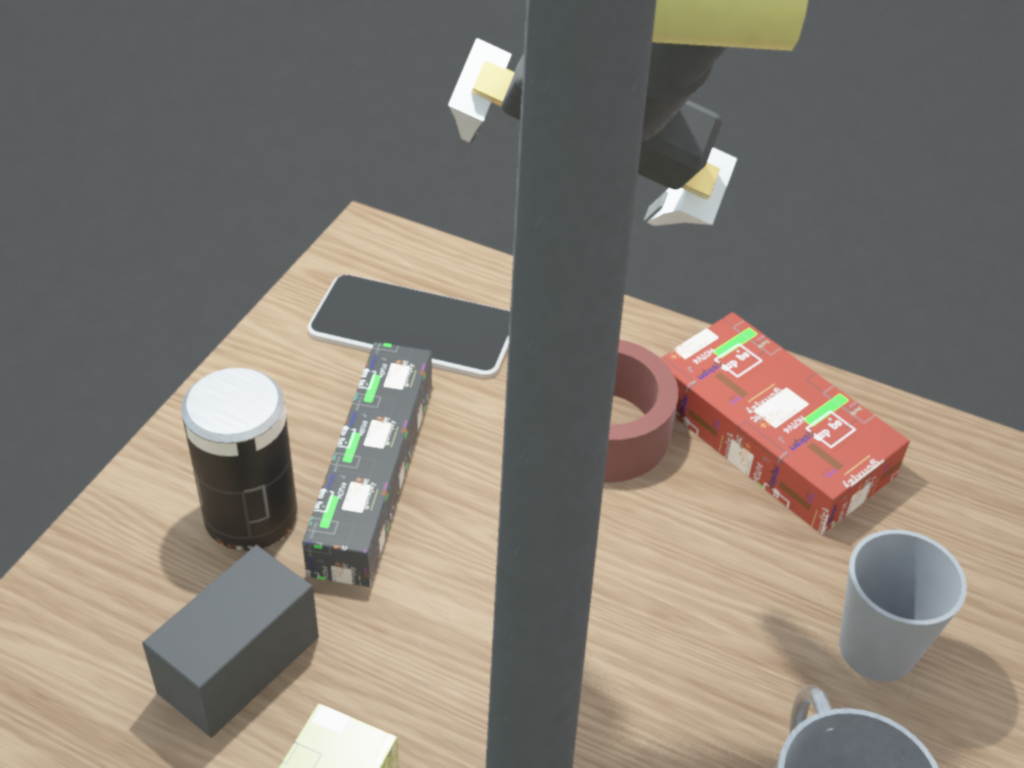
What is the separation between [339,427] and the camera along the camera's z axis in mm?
1020

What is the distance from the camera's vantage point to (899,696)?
0.876 metres

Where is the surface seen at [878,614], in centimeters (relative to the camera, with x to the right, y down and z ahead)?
(22.5, 14.1, 82.4)

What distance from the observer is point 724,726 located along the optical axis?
85.6 cm

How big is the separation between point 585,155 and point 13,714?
59.3 centimetres

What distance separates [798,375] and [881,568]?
0.188 metres

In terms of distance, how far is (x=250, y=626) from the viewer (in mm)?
824

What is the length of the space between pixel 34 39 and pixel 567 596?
9.107 ft

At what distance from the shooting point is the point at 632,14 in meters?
0.423

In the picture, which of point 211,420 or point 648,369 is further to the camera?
point 648,369

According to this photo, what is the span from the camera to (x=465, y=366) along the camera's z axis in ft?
3.475

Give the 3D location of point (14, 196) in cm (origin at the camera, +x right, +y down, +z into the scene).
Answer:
(-96.0, -36.2, 259.1)

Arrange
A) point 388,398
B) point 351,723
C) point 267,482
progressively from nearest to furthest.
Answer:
point 351,723 → point 267,482 → point 388,398

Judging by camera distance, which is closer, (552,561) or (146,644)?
(552,561)

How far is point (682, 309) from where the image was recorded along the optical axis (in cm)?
243.9

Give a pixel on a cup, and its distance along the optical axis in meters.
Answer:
(903, 591), 0.892 meters

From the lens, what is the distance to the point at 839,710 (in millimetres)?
748

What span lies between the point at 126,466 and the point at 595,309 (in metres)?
0.600
